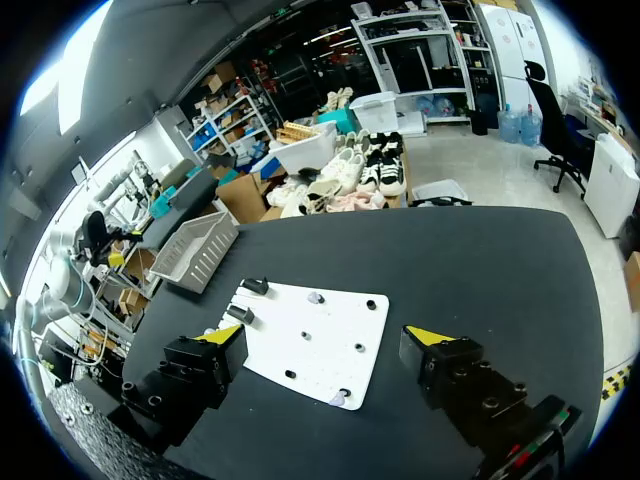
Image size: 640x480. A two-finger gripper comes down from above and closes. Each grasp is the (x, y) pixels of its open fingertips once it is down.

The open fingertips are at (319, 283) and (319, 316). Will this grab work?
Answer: Yes

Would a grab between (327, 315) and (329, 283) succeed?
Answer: No

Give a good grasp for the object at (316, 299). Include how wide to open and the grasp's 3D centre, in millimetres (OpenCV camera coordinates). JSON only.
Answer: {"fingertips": [[317, 316], [320, 284]], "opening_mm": 54, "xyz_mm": [-8, 73, 310]}

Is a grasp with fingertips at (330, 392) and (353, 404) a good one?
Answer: Yes

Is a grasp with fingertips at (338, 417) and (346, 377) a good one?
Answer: Yes

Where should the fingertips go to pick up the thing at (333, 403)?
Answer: [[329, 389], [355, 407]]

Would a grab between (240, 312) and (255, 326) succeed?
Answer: No

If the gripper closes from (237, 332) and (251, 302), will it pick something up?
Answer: Yes

